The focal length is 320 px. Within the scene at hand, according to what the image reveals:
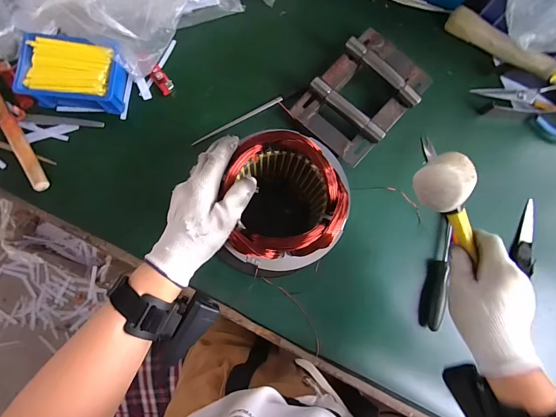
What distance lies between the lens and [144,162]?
0.52 metres

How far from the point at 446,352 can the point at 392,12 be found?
56.3 centimetres

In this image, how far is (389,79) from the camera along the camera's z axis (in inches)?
19.82

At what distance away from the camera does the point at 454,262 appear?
0.33m

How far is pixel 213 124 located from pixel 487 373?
1.603 ft

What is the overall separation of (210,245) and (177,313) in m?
0.08

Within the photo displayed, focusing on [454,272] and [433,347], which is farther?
[433,347]

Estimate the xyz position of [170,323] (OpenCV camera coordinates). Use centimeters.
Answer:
(-10.4, 11.0, 30.0)

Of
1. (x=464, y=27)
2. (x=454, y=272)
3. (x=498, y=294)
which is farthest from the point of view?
(x=464, y=27)

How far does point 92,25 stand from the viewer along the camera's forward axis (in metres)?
0.48

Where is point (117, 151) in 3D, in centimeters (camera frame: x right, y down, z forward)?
(-26.6, -9.3, 51.9)

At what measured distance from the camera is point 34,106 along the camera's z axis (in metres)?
0.52

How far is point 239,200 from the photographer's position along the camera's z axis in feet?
0.99

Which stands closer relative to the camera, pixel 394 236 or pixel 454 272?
pixel 454 272

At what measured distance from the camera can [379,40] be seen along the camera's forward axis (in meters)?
0.53

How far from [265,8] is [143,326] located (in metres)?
0.54

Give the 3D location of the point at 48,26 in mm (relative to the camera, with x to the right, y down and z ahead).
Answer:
(-383, -301, 523)

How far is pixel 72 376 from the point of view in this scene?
0.24 m

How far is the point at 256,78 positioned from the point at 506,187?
1.550 ft

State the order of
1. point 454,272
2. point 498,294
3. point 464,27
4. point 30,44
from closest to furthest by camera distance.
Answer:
1. point 498,294
2. point 454,272
3. point 30,44
4. point 464,27

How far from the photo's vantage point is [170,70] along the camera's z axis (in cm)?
53.7

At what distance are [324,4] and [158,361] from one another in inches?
32.11

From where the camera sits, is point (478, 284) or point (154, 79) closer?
point (478, 284)
